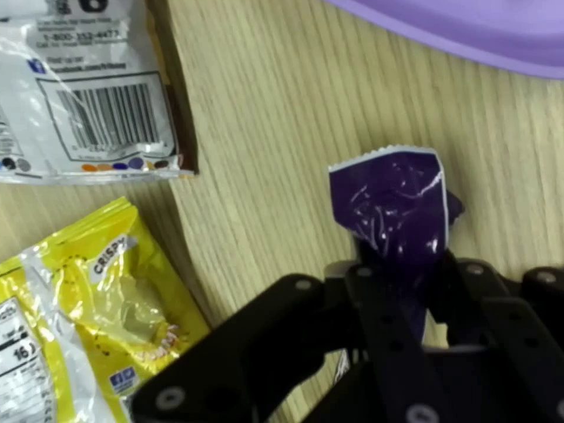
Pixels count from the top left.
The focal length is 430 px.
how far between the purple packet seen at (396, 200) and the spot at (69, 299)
About 5.7 inches.
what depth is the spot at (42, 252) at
About 7.8 inches.
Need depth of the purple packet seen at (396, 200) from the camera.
About 5.4 inches.
